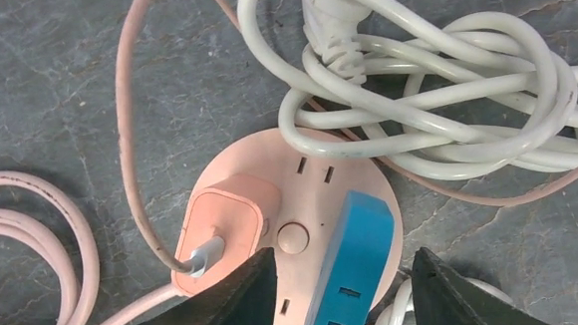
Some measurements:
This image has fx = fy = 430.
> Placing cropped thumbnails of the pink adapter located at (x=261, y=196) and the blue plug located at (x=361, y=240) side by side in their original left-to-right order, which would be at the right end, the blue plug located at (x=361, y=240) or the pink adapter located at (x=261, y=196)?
The blue plug
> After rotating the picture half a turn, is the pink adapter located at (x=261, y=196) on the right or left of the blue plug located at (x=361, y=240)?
Right
